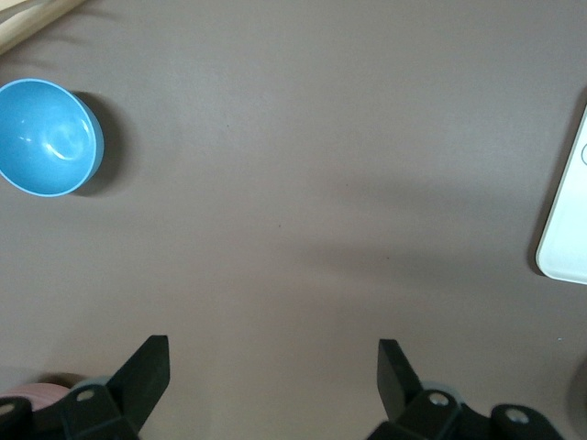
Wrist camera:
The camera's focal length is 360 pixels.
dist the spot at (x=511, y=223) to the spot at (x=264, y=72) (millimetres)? Looks like 383 mm.
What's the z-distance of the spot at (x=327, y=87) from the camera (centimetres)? Maybe 44.6 cm.
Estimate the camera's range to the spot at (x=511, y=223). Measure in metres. Roughly 0.479 m.
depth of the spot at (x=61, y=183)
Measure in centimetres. It's 44.8 cm away.
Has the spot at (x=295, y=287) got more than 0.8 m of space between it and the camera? No.
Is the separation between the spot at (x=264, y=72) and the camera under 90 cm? Yes.
